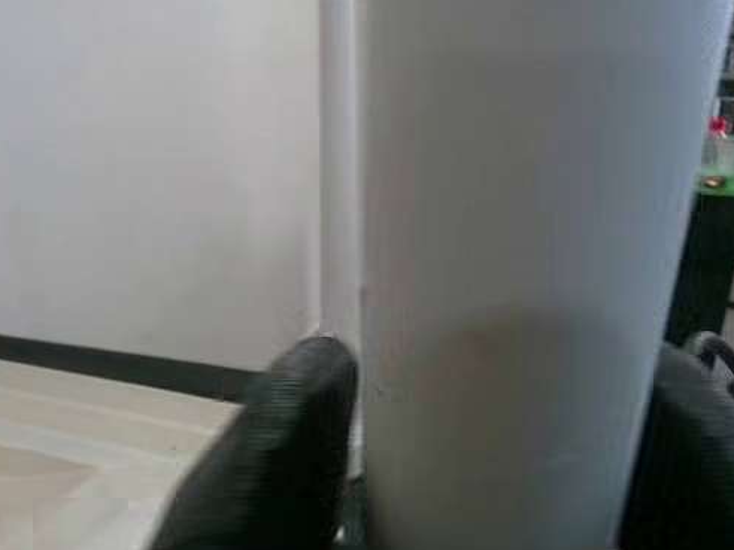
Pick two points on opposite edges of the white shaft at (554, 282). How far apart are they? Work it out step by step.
Real size ~ 3.3 cm
Endpoints: (366, 277), (670, 286)
Size in pixels = sqrt((670 - 366)**2 + (286 - 277)**2) = 304 px
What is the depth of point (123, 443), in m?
0.540
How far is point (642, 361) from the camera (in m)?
0.065
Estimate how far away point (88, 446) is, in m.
0.534
